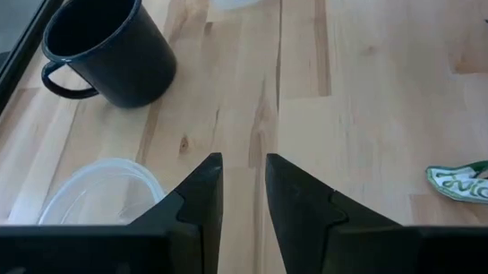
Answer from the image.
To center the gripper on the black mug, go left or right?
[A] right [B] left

[B] left

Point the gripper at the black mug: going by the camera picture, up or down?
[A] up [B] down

[A] up

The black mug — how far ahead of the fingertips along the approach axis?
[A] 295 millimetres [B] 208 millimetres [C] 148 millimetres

[C] 148 millimetres

